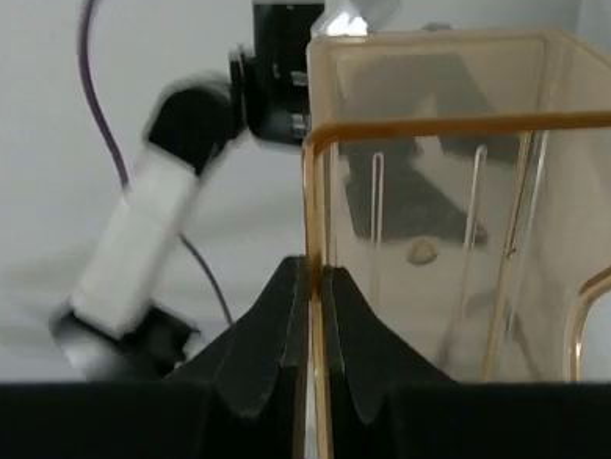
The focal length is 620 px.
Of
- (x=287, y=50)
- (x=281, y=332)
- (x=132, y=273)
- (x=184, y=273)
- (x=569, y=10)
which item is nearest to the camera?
(x=281, y=332)

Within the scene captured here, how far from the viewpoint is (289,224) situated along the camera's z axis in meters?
0.833

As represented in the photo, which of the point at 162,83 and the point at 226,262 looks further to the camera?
the point at 226,262

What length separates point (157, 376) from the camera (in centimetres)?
54.8

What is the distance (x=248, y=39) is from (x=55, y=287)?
49.0 centimetres

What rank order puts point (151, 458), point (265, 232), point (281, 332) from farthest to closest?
point (265, 232) > point (281, 332) > point (151, 458)

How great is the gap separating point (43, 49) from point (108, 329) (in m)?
0.386

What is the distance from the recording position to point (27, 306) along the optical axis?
0.957m

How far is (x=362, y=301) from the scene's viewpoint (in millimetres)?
113

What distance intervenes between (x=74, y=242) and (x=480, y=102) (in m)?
0.800

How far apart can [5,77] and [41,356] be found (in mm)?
439

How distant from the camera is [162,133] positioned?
487 mm

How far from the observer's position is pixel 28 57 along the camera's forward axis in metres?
0.734

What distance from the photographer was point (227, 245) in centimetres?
86.5

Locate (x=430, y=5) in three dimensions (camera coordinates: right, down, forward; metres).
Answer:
(0.138, -0.249, 0.665)

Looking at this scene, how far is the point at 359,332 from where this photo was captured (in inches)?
3.81

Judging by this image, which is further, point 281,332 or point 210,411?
point 281,332

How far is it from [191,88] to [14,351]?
0.696 m

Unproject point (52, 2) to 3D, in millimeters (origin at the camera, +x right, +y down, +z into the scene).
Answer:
(-291, -261, 697)

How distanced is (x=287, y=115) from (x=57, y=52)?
40.5 cm

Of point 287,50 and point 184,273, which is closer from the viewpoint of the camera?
point 287,50

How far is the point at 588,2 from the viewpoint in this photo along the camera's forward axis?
0.549 meters

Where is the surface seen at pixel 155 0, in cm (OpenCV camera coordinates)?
(-16.9, -25.9, 68.5)
